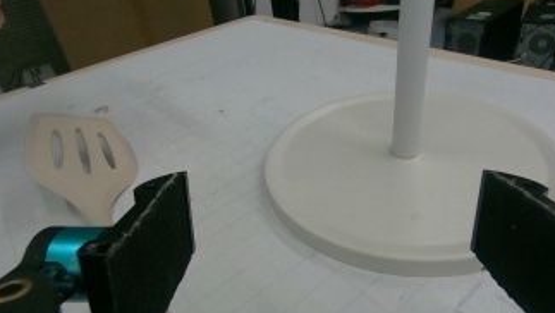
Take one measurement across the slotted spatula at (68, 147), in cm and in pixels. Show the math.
Physical size ≈ 9.6 cm
Edges: (31, 118), (123, 190)
Apparent size = √((123 − 31)² + (190 − 118)²) = 117 px
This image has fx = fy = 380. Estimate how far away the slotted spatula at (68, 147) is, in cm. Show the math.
Depth = focal length × physical size ÷ apparent size = 380 × 9.6 ÷ 117 = 31.2 cm
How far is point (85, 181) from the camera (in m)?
0.28
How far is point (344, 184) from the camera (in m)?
0.25
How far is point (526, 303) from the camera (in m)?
0.08
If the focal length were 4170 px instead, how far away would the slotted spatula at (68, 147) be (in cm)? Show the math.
Depth = focal length × physical size ÷ apparent size = 4170 × 9.6 ÷ 117 = 342.2 cm
